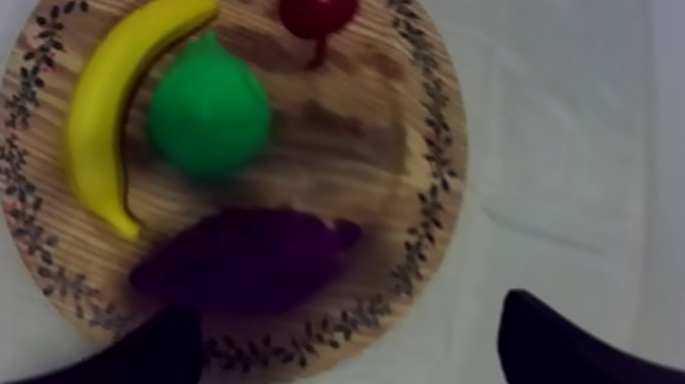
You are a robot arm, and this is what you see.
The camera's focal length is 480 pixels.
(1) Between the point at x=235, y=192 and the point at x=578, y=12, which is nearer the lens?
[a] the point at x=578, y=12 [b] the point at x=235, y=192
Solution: [b] the point at x=235, y=192
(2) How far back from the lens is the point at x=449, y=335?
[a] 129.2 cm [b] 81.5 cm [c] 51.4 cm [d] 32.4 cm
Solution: [d] 32.4 cm
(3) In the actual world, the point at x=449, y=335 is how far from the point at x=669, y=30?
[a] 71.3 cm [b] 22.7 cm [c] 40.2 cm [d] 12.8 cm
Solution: [c] 40.2 cm
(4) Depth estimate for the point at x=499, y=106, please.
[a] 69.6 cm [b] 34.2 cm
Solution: [b] 34.2 cm
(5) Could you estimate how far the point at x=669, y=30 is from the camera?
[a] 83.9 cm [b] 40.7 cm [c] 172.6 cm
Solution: [b] 40.7 cm
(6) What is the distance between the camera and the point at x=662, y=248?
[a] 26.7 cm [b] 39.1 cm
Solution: [b] 39.1 cm
